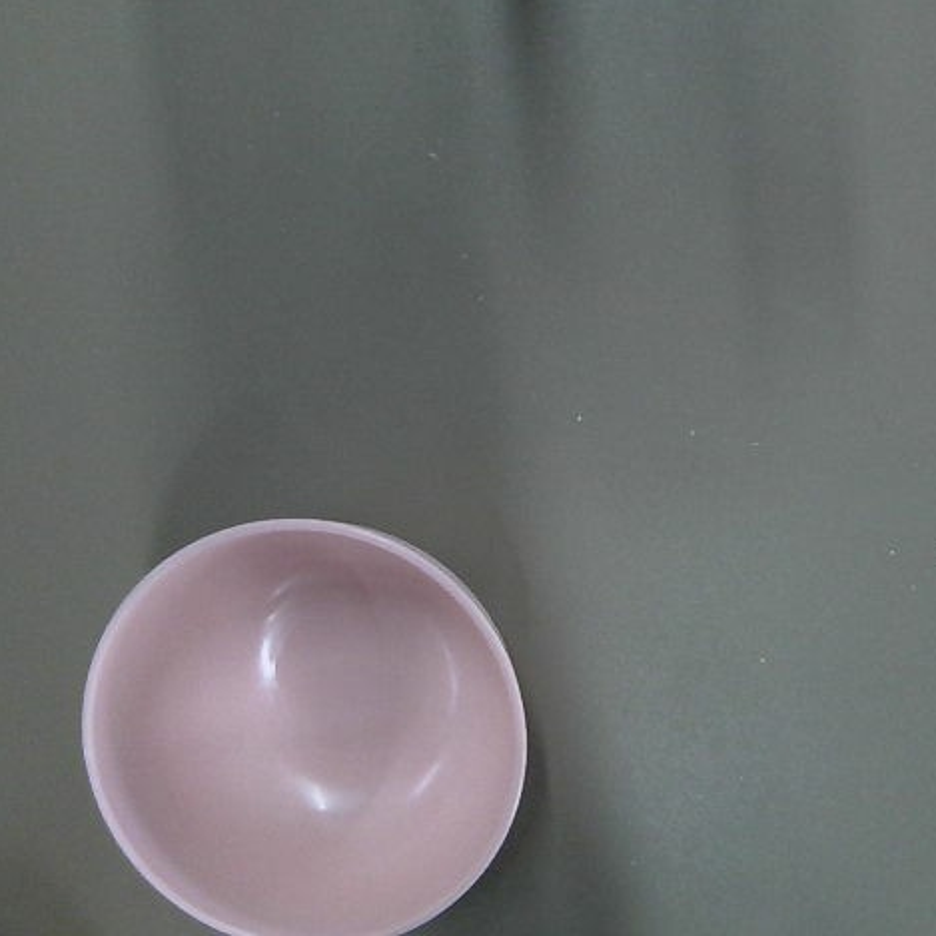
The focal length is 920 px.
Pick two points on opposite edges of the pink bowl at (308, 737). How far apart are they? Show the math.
Real size: about 13.4 cm
Opposite edges: (84, 728), (523, 728)
Apparent size = 523 - 84 = 439 px
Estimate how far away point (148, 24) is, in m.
0.31
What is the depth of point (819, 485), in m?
0.32
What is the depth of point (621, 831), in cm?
33.7
